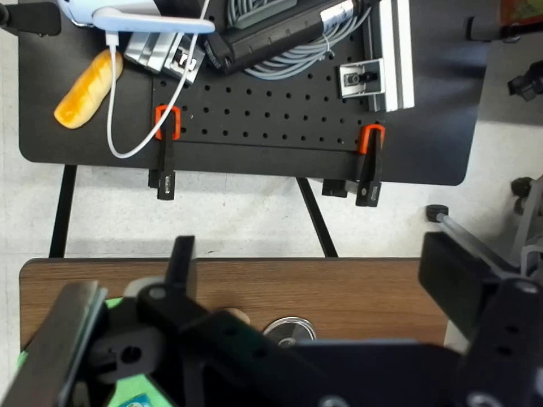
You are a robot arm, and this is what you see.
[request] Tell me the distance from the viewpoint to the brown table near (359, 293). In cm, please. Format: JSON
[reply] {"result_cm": 62.0}
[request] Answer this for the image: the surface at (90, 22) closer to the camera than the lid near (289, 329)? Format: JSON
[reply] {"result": true}
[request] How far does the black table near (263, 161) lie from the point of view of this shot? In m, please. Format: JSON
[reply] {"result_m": 0.545}
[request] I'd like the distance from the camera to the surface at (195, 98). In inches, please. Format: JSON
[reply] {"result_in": 19.6}
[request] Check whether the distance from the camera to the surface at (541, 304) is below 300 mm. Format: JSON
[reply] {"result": true}
